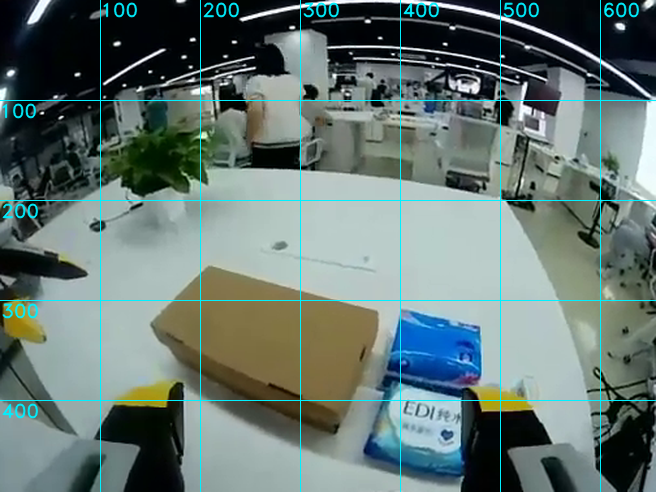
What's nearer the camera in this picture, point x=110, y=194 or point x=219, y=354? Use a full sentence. Of point x=110, y=194 and point x=219, y=354, the camera is closer to point x=219, y=354.
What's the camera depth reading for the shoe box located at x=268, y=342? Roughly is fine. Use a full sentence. Along the camera's viewing axis, the shoe box located at x=268, y=342 is 0.3 m out.
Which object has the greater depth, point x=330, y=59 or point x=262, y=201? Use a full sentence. Depth comparison of point x=330, y=59 and point x=262, y=201: the farther is point x=330, y=59.
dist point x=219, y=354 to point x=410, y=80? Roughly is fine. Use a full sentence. The actual distance between point x=219, y=354 and point x=410, y=80 is close to 6.4 m.
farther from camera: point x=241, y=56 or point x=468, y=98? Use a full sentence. Between point x=241, y=56 and point x=468, y=98, the one lying at greater depth is point x=241, y=56.
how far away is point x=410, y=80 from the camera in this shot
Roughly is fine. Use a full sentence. Along the camera's viewing axis, point x=410, y=80 is 5.1 m out.
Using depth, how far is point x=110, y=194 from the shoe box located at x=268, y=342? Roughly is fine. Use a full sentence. Measured in 3D, the distance from point x=110, y=194 to the shoe box located at x=268, y=342 is 1.5 m.
